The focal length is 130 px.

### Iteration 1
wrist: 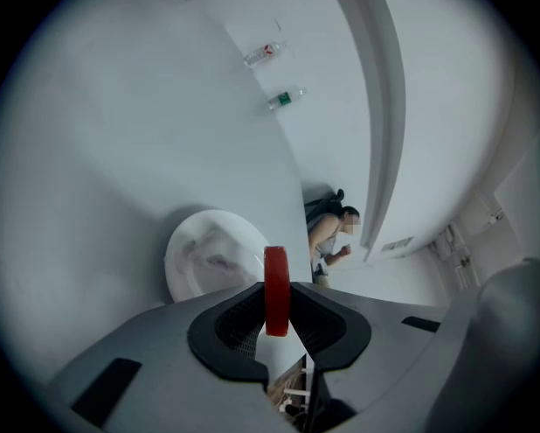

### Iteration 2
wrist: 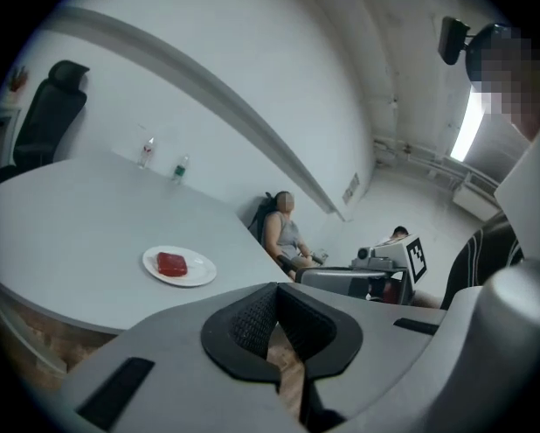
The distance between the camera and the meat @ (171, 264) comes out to 23.5 cm.
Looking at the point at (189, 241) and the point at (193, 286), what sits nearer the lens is the point at (193, 286).
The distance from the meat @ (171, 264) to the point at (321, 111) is 169.1 cm.
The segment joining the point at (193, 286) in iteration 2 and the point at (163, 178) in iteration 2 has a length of 85.2 cm.
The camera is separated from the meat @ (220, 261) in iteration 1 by 11.8 cm.
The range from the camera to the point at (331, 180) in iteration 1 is 103.3 cm.
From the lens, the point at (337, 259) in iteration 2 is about 260.2 cm away.
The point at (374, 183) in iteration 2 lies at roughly 259.5 cm from the camera.
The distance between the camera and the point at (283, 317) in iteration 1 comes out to 8.1 cm.
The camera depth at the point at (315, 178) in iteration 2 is 150.4 cm.
